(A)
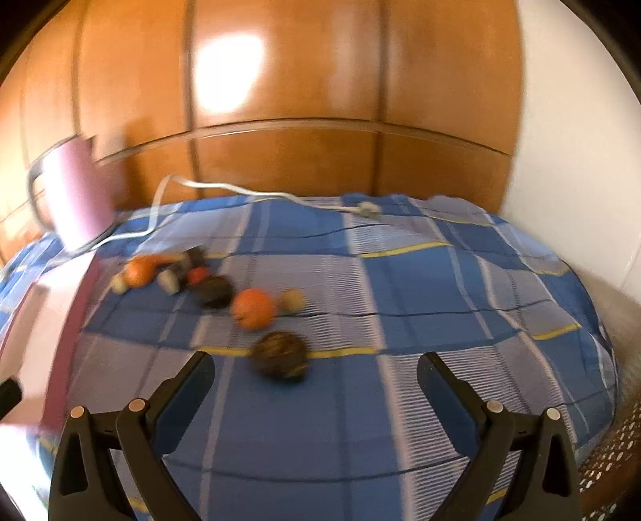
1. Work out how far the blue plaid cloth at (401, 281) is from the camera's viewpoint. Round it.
29 cm
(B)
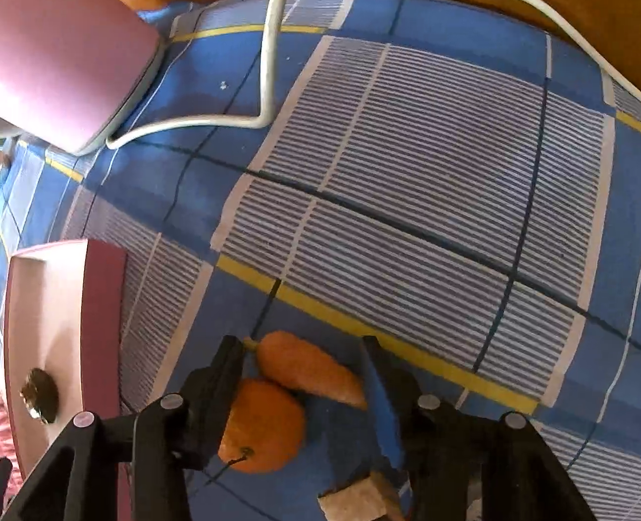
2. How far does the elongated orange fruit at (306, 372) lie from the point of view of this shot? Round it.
11 cm
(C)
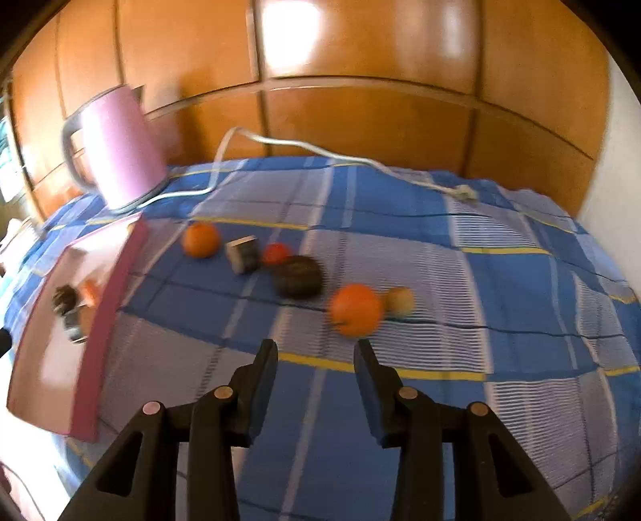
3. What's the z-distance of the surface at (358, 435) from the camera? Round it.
13 cm
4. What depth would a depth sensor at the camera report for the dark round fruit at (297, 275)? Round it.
20 cm
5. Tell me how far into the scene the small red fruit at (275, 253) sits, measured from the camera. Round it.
22 cm
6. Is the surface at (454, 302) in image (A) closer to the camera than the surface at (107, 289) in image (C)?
nope
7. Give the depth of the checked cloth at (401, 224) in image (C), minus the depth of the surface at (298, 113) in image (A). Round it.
-13 cm
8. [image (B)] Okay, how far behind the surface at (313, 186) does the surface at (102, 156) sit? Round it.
6 cm
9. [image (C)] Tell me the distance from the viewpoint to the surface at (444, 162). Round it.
39 cm
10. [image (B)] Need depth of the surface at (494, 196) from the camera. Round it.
12 cm
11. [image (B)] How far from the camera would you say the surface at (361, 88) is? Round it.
14 cm
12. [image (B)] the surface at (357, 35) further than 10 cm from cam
yep
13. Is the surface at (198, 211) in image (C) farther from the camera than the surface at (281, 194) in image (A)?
nope
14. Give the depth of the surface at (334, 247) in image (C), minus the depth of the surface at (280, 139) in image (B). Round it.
11 cm
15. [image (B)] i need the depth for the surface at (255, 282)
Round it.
14 cm
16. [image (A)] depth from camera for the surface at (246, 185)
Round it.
49 cm
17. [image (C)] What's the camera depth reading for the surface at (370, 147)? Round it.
40 cm
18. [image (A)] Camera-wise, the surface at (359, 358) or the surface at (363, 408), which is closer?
the surface at (363, 408)
